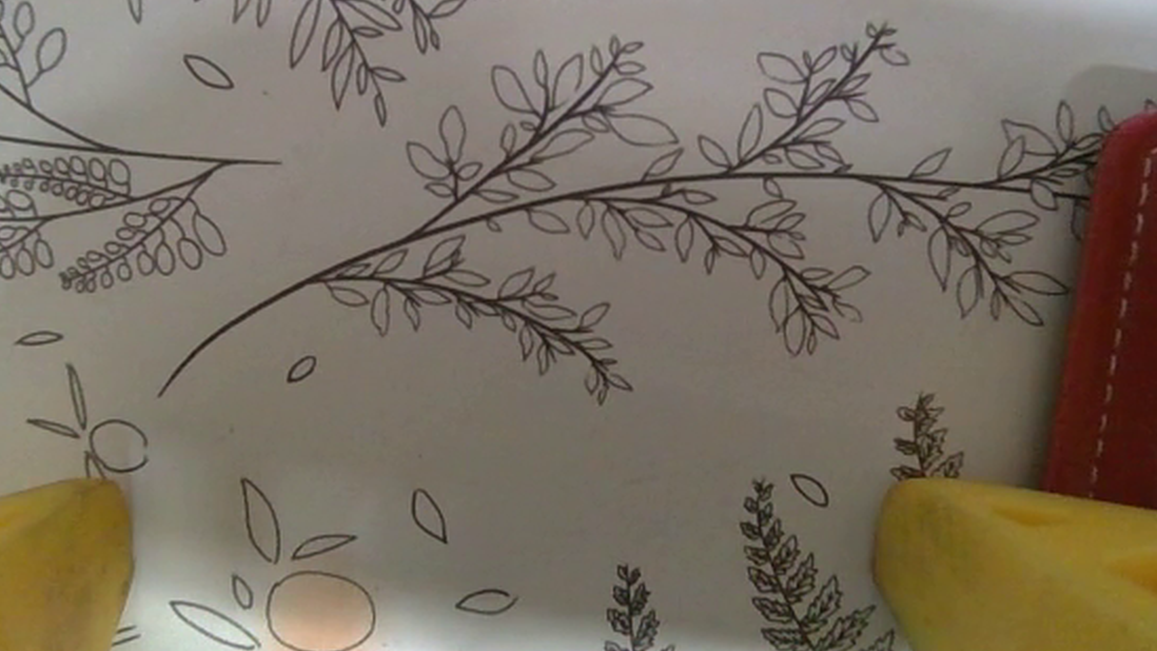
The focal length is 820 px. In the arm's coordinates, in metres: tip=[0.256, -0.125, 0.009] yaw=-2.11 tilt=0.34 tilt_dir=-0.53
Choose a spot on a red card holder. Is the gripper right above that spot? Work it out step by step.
Red card holder: at (1122, 416)
Going straight down, the gripper lands at: (539, 508)
Gap right in the image: about 0.060 m
Gap up in the image: about 0.013 m
Image right, in the arm's axes = (cos(yaw), sin(yaw)) = (cos(-2.11), sin(-2.11)) = (-0.513, -0.858)
Image up, in the arm's axes = (-sin(yaw), cos(yaw)) = (0.858, -0.513)
Move = gap right * image right + gap up * image up = 0.060 * (-0.513, -0.858) + 0.013 * (0.858, -0.513) = (-0.020, -0.058) m
New position = tip + move = (0.256, -0.125) + (-0.020, -0.058) = (0.236, -0.183) m
Length of the move = sqrt((-0.020)^2 + (-0.058)^2) = 0.061 m
Lined up (within 0.02 m)? 0.061 >= 0.02, so no
